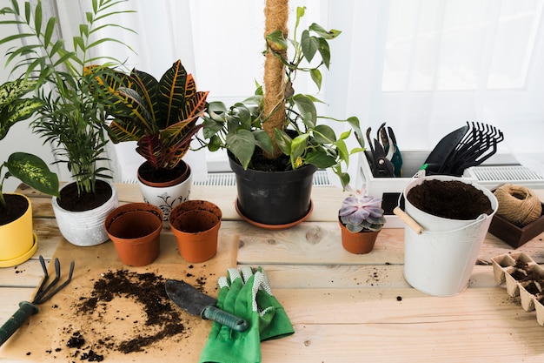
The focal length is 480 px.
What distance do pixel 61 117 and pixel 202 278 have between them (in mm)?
458

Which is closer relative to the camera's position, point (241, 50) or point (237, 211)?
point (237, 211)

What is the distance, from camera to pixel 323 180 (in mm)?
1884

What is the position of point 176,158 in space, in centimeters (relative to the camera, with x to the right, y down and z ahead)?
(-23, -5, 115)

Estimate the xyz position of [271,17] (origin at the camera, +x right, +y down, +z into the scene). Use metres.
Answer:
(0.00, -0.36, 1.06)

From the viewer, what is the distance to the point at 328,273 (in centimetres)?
108

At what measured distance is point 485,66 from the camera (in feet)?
5.16

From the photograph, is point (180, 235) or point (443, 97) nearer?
point (180, 235)

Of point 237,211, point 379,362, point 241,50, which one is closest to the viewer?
point 379,362

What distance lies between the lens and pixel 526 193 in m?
1.16

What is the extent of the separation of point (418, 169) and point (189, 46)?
768 mm

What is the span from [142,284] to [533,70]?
142 centimetres

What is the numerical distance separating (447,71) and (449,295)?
88cm

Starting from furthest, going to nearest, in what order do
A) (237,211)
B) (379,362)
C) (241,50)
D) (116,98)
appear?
(241,50)
(237,211)
(116,98)
(379,362)

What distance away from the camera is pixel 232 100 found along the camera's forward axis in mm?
1657

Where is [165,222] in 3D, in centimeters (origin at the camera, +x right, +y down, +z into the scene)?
(-27, 10, 123)

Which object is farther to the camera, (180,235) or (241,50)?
(241,50)

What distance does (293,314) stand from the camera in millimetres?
972

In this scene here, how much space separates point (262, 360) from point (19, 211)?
2.16 feet

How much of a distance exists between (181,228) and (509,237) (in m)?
0.78

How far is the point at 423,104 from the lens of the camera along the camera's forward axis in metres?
1.66

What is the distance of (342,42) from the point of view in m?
1.51

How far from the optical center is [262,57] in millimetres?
1553
